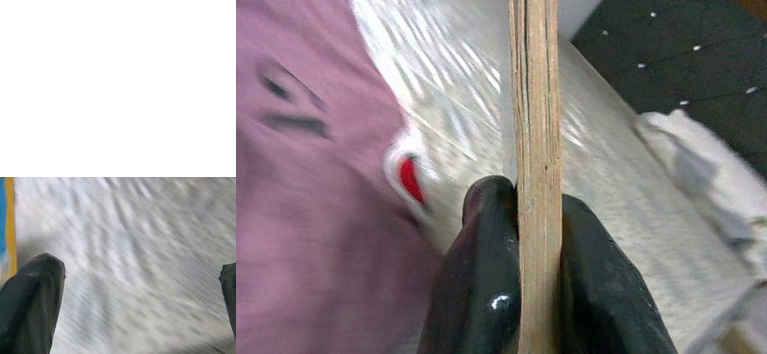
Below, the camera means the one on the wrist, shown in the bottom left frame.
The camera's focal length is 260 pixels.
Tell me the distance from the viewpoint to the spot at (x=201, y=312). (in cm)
approximately 28.3 cm
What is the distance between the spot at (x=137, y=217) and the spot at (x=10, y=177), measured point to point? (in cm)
approximately 20.4 cm
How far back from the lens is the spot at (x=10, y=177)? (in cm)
approximately 30.5 cm
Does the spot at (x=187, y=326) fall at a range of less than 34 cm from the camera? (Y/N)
Y
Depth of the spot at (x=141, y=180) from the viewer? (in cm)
approximately 53.9 cm
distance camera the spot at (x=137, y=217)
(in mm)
approximately 433 mm
